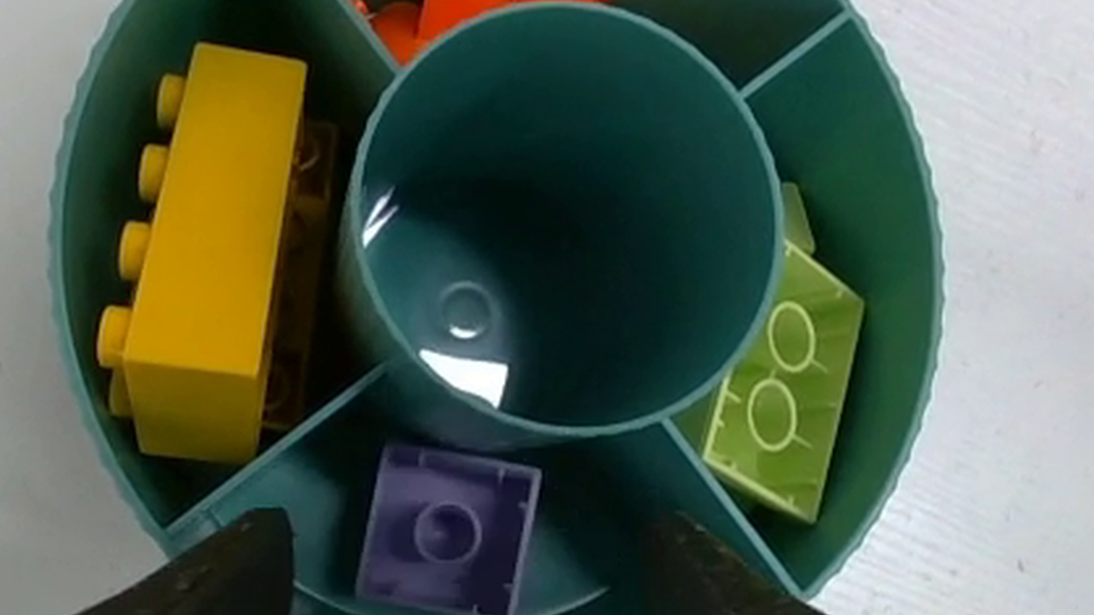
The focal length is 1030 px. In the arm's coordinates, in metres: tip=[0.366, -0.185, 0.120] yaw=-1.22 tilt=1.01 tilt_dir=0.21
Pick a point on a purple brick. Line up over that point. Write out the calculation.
Purple brick: pixel (448, 532)
Spot straight below the gripper: (429, 530)
Gap right in the picture ≈ 0.004 m
Gap up in the picture ≈ 0.000 m
Picture right, in the arm's axes = (cos(yaw), sin(yaw)) = (cos(-1.22), sin(-1.22)) = (0.344, -0.939)
Picture up, in the arm's axes = (-sin(yaw), cos(yaw)) = (0.939, 0.344)
Move = gap right × picture right + gap up × picture up = 0.004 × (0.344, -0.939) + 0.000 × (0.939, 0.344) = (0.001, -0.004) m
New position = tip + move = (0.366, -0.185) + (0.001, -0.004) = (0.367, -0.189) m
Length of the move = √(0.001² + (-0.004)²) = 0.004 m
Lined up before the move (within 0.02 m)? 0.004 < 0.02, so yes
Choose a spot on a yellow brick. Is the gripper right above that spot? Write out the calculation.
Yellow brick: pixel (215, 249)
Spot straight below the gripper: (429, 530)
Gap right in the picture ≈ -0.035 m
Gap up in the picture ≈ 0.044 m
Picture right, in the arm's axes = (cos(yaw), sin(yaw)) = (cos(-1.22), sin(-1.22)) = (0.344, -0.939)
Picture up, in the arm's axes = (-sin(yaw), cos(yaw)) = (0.939, 0.344)
Move = gap right × picture right + gap up × picture up = -0.035 × (0.344, -0.939) + 0.044 × (0.939, 0.344) = (0.029, 0.048) m
New position = tip + move = (0.366, -0.185) + (0.029, 0.048) = (0.395, -0.137) m
Length of the move = √(0.029² + 0.048²) = 0.056 m
Lined up (within 0.02 m)? 0.056 ≥ 0.02, so no
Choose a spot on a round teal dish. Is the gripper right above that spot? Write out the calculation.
Round teal dish: pixel (111, 92)
Spot straight below the gripper: (429, 530)
Gap right in the picture ≈ -0.052 m
Gap up in the picture ≈ 0.069 m
Picture right, in the arm's axes = (cos(yaw), sin(yaw)) = (cos(-1.22), sin(-1.22)) = (0.344, -0.939)
Picture up, in the arm's axes = (-sin(yaw), cos(yaw)) = (0.939, 0.344)
Move = gap right × picture right + gap up × picture up = -0.052 × (0.344, -0.939) + 0.069 × (0.939, 0.344) = (0.047, 0.073) m
New position = tip + move = (0.366, -0.185) + (0.047, 0.073) = (0.413, -0.112) m
Length of the move = √(0.047² + 0.073²) = 0.087 m
Lined up (within 0.02 m)? 0.087 ≥ 0.02, so no
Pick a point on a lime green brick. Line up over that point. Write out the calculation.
Lime green brick: pixel (789, 372)
Spot straight below the gripper: (429, 530)
Gap right in the picture ≈ 0.067 m
Gap up in the picture ≈ 0.029 m
Picture right, in the arm's axes = (cos(yaw), sin(yaw)) = (cos(-1.22), sin(-1.22)) = (0.344, -0.939)
Picture up, in the arm's axes = (-sin(yaw), cos(yaw)) = (0.939, 0.344)
Move = gap right × picture right + gap up × picture up = 0.067 × (0.344, -0.939) + 0.029 × (0.939, 0.344) = (0.050, -0.053) m
New position = tip + move = (0.366, -0.185) + (0.050, -0.053) = (0.416, -0.238) m
Length of the move = √(0.050² + (-0.053)²) = 0.073 m
Lined up before the move (within 0.02 m)? 0.073 ≥ 0.02, so no
